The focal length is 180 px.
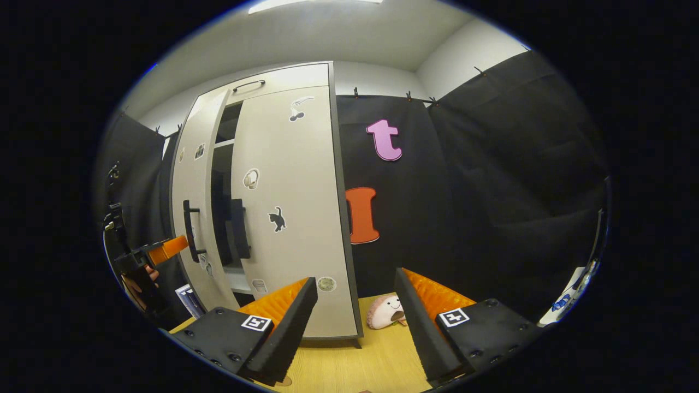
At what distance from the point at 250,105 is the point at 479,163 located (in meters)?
1.031

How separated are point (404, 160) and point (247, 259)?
85.6 cm

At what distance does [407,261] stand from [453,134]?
88.2 centimetres

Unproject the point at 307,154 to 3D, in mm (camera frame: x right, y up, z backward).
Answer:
(-93, 110, -348)

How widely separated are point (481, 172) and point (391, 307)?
843 mm

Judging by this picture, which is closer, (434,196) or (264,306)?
(264,306)

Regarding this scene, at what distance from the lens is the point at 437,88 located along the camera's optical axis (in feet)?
3.931

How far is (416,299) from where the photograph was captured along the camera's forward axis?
3.52 inches

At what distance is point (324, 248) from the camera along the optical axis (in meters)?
0.341

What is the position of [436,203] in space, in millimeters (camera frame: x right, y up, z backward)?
(481, -15, -905)

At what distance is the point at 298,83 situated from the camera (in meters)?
0.376

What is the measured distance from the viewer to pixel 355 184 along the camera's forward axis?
0.847m

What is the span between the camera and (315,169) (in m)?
0.348

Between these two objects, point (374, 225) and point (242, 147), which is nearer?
point (242, 147)

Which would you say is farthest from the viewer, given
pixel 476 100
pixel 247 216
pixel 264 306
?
pixel 476 100

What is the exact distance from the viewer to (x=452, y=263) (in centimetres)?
91.9

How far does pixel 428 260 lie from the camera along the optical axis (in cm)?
90.5

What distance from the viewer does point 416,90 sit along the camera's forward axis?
1.334 m

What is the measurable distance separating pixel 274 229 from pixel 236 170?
0.173 meters

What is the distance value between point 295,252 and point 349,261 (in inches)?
4.46

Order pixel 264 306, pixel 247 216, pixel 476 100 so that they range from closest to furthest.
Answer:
pixel 264 306 < pixel 247 216 < pixel 476 100

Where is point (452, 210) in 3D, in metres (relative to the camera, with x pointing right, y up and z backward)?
(0.605, -0.068, -0.918)

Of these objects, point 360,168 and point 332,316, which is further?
point 360,168
